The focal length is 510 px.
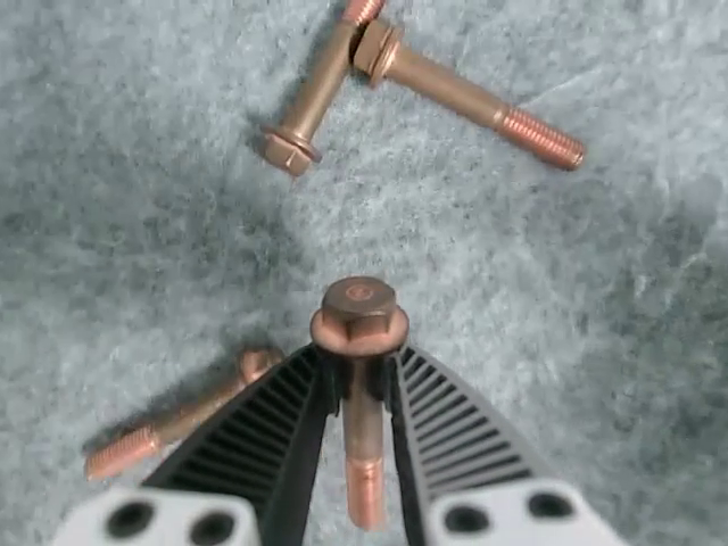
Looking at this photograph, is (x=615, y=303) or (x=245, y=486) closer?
(x=245, y=486)

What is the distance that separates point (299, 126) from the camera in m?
0.151

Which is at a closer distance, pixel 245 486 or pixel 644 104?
pixel 245 486

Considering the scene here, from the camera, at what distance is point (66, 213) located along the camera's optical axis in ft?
0.539

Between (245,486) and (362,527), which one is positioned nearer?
(245,486)

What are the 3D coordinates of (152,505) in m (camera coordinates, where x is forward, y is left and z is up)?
(0.075, 0.031, -0.034)

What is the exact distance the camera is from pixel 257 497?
8.3 cm

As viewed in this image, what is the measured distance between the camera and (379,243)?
0.163 metres

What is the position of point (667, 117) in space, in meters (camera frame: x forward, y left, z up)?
(0.159, -0.094, 0.048)

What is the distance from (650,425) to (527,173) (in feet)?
0.292

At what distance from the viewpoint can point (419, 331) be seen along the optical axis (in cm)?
16.3

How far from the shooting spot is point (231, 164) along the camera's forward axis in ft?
0.533

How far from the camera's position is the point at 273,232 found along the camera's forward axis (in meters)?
0.163

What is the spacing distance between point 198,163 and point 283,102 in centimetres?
3.3

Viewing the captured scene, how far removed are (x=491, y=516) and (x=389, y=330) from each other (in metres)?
0.052

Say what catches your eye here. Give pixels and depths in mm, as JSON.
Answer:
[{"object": "copper bolt", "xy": [362, 323], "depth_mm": 114}]

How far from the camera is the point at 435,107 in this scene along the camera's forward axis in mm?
161
